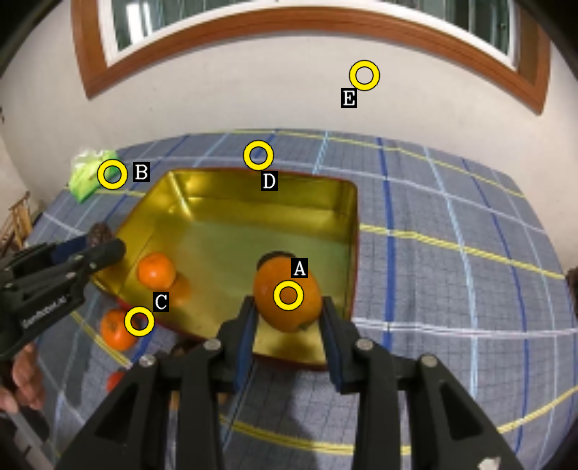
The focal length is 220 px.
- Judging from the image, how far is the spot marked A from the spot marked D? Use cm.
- Just about 30.5 cm.
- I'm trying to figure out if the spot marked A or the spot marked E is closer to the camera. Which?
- It looks like the spot marked A is nearer.
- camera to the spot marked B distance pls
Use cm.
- I'd estimate 36.8 cm.
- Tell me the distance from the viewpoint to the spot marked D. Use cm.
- Roughly 34.8 cm from the viewpoint.
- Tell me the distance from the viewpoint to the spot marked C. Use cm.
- The spot marked C sits about 17.7 cm away.
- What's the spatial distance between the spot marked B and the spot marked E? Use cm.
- ~61.8 cm
